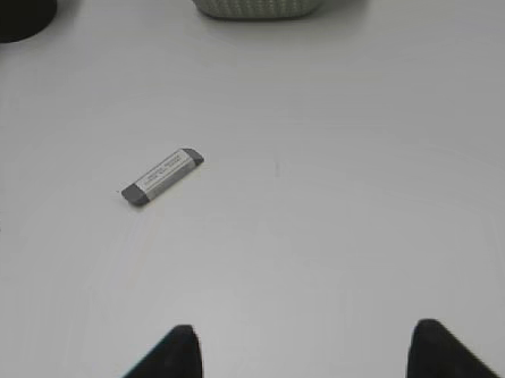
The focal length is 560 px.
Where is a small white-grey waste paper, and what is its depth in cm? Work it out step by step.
Location: (185, 160)
Opposite edges: (128, 201), (195, 152)
Span in the image = √((195 − 128)² + (201 − 152)²) = 83 px
Physical span ≈ 6.2 cm
Depth = focal length × physical span ÷ span in the image = 560 × 6.2 ÷ 83 = 41.8 cm
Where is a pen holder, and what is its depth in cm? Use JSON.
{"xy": [0, 21], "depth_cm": 48.2}
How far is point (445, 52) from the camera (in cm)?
46.7
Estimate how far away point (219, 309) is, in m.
0.37
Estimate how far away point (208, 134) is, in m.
0.44
